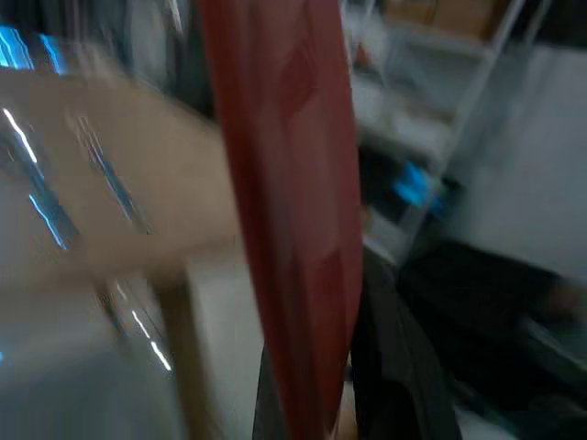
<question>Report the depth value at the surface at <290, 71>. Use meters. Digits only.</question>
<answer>0.065</answer>
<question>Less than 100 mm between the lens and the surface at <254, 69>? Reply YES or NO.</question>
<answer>YES</answer>
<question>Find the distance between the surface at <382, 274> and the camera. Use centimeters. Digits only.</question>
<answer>8.3</answer>
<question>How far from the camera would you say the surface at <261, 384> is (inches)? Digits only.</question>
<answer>2.7</answer>
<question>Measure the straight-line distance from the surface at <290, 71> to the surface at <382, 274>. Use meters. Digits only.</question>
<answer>0.046</answer>
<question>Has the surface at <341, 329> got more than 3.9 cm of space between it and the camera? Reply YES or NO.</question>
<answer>YES</answer>
